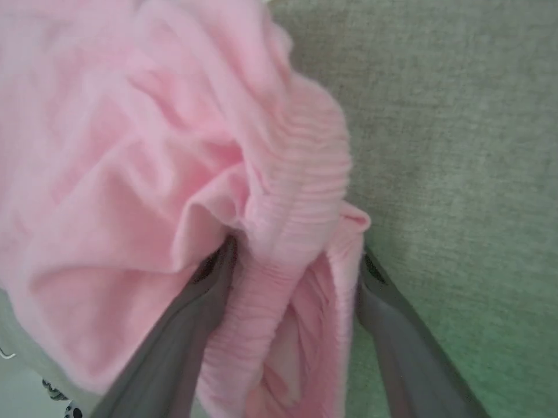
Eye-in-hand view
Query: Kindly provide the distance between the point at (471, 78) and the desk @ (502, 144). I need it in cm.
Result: 2.1 centimetres
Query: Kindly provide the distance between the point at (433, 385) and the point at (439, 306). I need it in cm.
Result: 3.0 centimetres
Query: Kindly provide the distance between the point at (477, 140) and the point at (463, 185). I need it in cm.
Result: 1.3 centimetres
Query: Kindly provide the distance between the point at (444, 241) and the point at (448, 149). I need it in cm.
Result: 2.6 centimetres
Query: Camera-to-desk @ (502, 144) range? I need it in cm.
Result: 7.4 centimetres
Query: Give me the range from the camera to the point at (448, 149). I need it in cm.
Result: 7.9 centimetres
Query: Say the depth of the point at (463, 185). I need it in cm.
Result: 7.8 centimetres
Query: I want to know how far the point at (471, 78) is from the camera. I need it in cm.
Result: 7.7 centimetres
